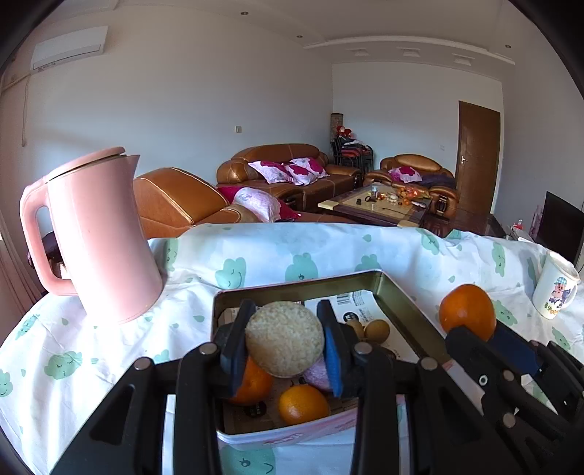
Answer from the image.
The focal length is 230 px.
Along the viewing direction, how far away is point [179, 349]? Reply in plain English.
Measured from the camera, point [179, 349] is 19.8 centimeters away.
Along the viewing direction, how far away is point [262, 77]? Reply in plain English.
Measured from the camera, point [262, 77] is 247.9 centimeters away.
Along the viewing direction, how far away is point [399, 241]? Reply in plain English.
Measured from the camera, point [399, 241] is 29.8 centimeters away.
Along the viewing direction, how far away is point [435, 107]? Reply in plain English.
Measured from the camera, point [435, 107] is 277.0 centimeters away.
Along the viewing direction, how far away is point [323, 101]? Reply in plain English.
Measured from the camera, point [323, 101] is 363.0 centimeters away.
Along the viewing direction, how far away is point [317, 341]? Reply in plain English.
Measured from the camera, point [317, 341] is 9.0 centimeters away.
